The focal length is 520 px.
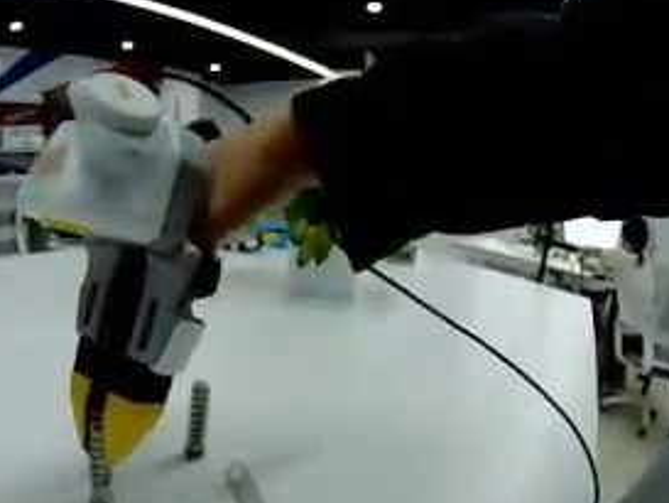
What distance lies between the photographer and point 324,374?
0.559 metres

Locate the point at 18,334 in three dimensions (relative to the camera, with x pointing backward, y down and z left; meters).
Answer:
(-0.537, 0.089, 0.380)

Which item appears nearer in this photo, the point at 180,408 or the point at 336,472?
the point at 336,472

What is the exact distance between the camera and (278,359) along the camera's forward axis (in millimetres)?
586

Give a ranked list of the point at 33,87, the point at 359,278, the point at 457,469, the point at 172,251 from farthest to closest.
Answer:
the point at 33,87 > the point at 359,278 > the point at 457,469 > the point at 172,251

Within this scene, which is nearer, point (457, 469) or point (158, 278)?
point (158, 278)

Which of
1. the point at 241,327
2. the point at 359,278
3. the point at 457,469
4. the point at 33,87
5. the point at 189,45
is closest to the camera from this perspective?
the point at 457,469

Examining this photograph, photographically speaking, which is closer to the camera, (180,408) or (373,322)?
(180,408)

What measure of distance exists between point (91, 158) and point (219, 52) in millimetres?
6528

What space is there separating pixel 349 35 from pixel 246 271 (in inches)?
189.95

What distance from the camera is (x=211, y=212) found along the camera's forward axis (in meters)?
0.254

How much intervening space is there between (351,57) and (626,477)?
505.6cm

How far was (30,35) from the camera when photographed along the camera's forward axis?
15.652 ft

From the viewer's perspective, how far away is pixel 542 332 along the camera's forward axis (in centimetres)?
100.5

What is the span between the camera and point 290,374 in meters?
0.542

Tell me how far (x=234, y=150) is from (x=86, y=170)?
88 mm

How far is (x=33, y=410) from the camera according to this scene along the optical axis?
36.0 cm

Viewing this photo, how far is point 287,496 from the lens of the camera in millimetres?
313

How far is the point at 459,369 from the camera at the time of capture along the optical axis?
0.662 meters

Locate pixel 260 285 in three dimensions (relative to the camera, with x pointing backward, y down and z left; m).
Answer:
(-1.002, 0.067, 0.143)

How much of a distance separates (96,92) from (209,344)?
1.483 ft

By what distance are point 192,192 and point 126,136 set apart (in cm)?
4.8

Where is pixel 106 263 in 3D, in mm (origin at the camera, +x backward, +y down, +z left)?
(-267, 4, 125)
